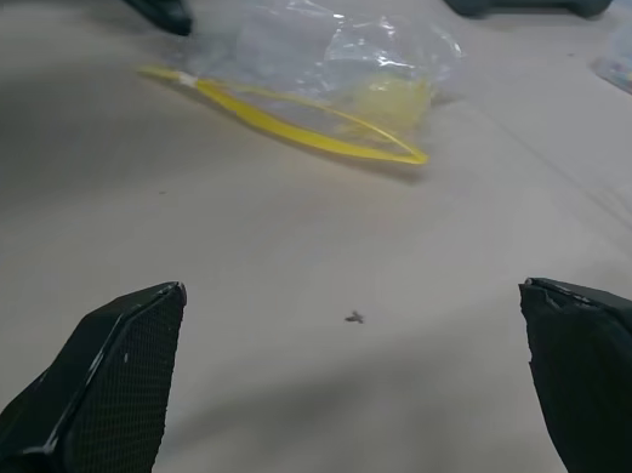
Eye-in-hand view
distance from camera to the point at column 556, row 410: 8.4 centimetres
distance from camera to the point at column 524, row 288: 10.0 centimetres
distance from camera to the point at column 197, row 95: 31.7 centimetres
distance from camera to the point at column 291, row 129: 30.6 centimetres
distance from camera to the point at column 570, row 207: 31.4 centimetres
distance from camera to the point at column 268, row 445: 15.5 centimetres
